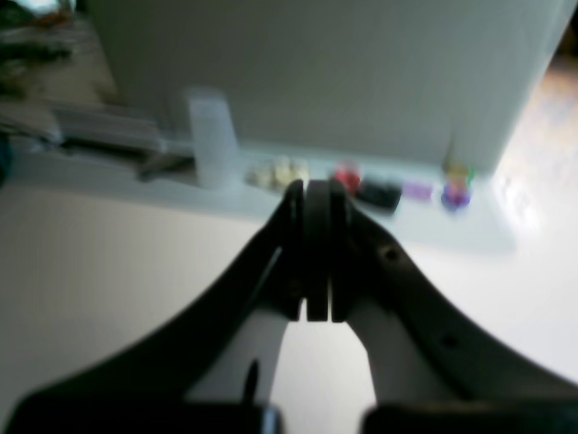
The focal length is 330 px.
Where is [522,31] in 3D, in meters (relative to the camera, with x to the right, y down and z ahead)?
(0.365, -0.291, 0.477)

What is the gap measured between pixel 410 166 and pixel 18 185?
0.655m

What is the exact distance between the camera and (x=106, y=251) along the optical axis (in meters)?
0.465

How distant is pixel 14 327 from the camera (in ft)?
1.277

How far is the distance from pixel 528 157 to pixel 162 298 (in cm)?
68.0

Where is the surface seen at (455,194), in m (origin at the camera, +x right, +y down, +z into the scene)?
(0.279, -0.038, 0.525)

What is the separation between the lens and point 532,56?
496 mm

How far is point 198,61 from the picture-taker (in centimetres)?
61.9

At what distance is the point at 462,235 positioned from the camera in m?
0.461

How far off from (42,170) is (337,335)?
0.528 m

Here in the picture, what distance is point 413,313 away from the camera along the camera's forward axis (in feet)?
0.194

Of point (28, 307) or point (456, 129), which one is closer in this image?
point (28, 307)

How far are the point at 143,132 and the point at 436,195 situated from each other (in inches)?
21.13

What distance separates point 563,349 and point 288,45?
1.941 feet

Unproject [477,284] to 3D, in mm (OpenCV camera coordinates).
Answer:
(246, 89, 407)

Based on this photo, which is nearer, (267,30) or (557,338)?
(557,338)

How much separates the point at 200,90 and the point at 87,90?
13.34 inches

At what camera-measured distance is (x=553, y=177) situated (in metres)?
0.557

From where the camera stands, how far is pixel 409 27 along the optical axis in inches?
20.05

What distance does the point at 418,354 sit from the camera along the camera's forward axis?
0.054 m
